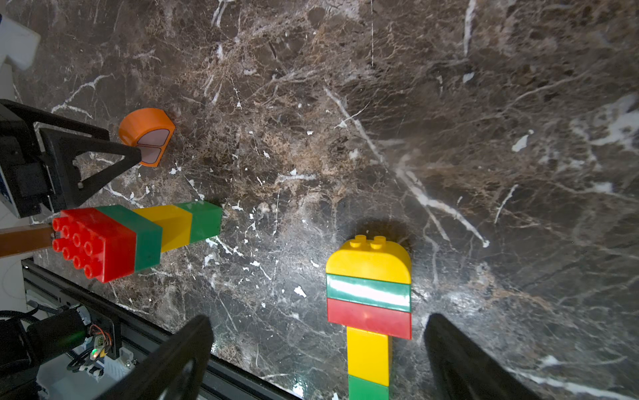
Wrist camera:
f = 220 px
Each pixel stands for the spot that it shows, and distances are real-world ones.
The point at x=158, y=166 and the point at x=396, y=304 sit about 0.323 m from each other.
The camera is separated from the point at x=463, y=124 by 0.161 m.
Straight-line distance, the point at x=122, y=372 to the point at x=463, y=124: 0.588 m.
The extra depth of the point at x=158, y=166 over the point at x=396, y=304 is 0.141 m.
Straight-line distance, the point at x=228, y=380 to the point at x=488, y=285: 0.310 m.
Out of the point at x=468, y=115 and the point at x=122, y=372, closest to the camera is the point at x=468, y=115.
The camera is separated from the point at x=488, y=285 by 0.163 m.
